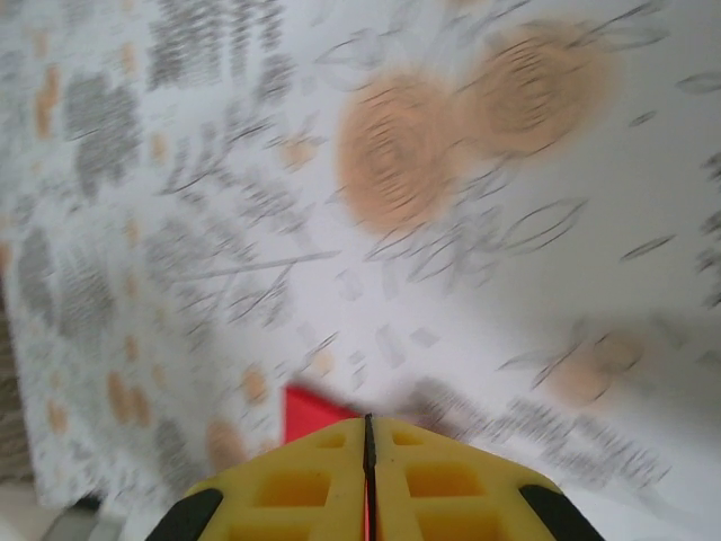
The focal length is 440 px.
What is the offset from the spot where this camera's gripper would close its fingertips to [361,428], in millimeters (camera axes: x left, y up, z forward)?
(2, 6, -10)

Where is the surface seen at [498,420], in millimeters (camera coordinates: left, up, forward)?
(-36, -40, 117)

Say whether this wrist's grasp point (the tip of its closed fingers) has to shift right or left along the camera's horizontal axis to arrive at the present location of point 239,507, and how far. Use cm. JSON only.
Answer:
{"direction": "left", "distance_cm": 1.8}

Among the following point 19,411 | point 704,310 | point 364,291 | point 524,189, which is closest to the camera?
point 704,310

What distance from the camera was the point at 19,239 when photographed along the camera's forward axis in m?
0.464

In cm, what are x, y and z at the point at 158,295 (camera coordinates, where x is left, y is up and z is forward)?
(11.7, -1.5, 24.9)

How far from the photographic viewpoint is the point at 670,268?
0.287 ft

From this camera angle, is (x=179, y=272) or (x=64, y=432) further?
(x=64, y=432)

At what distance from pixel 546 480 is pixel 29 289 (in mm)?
549

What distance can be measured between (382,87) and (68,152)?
30.0 centimetres

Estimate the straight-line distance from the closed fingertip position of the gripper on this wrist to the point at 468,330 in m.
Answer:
0.043

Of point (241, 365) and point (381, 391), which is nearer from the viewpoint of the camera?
point (381, 391)

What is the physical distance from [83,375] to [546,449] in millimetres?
383

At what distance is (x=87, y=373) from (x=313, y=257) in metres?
0.303

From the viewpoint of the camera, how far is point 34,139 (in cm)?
37.9

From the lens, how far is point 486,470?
0.067 meters

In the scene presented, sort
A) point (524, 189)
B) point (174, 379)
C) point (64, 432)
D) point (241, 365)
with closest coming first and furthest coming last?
point (524, 189) → point (241, 365) → point (174, 379) → point (64, 432)

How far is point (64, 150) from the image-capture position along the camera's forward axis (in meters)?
0.329

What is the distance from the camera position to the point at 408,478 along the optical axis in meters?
0.069

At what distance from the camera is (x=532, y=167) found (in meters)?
0.103

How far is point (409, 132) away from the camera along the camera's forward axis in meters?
0.125

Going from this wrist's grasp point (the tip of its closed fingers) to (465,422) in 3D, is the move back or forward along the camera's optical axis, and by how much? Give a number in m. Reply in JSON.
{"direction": "forward", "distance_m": 0.031}

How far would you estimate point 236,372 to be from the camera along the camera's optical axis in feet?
0.665

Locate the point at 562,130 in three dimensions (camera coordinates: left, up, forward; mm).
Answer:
(-45, 31, 98)

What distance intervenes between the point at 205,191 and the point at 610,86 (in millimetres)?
166

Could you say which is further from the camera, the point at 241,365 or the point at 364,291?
the point at 241,365

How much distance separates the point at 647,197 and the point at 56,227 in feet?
1.384
